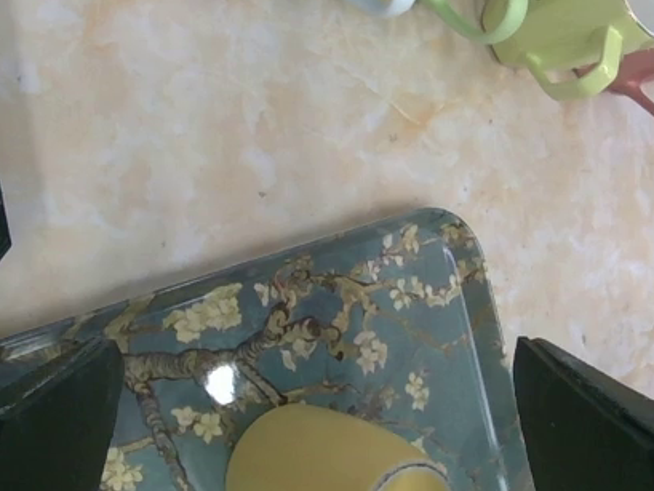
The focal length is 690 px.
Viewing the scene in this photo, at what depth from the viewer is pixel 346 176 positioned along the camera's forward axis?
418mm

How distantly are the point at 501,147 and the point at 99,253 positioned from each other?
287 millimetres

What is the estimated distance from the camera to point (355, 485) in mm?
289

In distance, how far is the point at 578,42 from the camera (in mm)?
421

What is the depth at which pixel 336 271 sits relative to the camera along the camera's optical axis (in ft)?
1.327

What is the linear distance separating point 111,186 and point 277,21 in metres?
0.138

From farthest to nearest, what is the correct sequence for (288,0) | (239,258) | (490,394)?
(490,394), (288,0), (239,258)

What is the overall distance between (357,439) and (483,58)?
0.955ft

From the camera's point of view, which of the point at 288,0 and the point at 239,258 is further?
the point at 288,0

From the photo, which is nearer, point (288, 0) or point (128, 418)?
point (128, 418)

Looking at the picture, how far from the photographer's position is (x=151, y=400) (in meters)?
0.340

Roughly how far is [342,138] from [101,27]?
0.149 meters

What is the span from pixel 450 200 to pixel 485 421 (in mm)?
149

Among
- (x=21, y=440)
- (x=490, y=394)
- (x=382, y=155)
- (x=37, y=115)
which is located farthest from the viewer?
(x=490, y=394)

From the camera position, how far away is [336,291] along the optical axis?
0.403 meters

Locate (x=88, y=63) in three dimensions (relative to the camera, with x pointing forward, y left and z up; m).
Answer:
(0.340, 0.117, 0.090)

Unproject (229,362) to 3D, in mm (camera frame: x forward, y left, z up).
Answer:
(364, 52, -62)

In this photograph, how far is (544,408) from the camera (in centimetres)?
13.0

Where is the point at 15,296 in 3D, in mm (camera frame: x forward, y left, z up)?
(315, 144, -24)

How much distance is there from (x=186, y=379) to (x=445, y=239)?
192 millimetres

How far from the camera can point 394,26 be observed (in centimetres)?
44.4

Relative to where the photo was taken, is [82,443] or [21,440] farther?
[82,443]

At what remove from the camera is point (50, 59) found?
331mm
